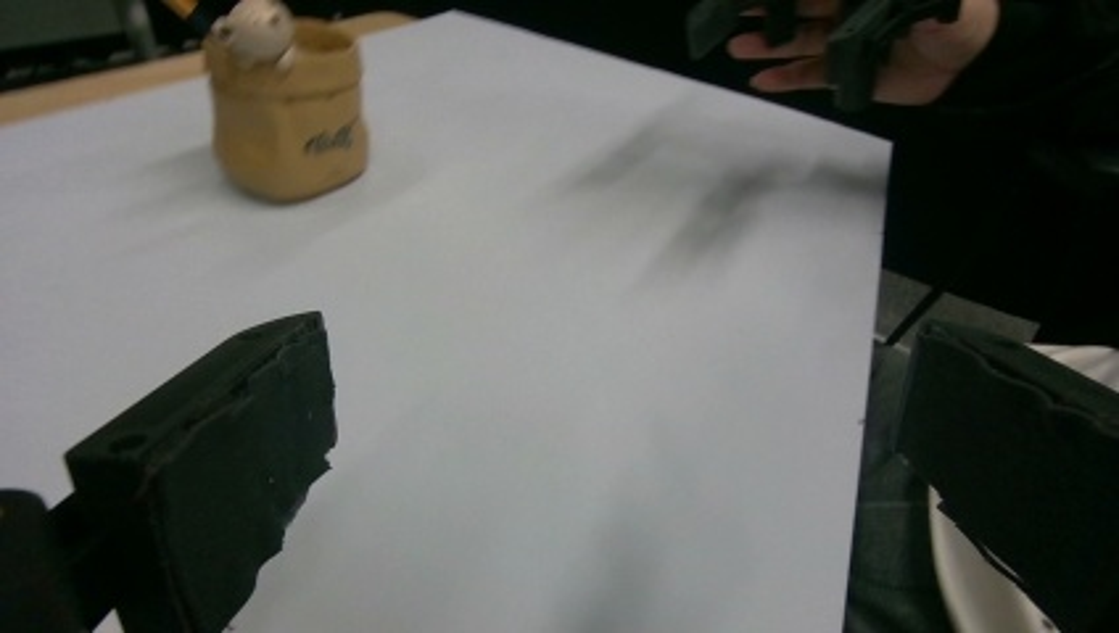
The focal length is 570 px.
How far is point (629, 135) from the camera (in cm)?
46.2
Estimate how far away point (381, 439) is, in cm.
20.9
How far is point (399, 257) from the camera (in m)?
0.294
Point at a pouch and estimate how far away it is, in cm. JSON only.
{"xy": [288, 112], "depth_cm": 28.8}
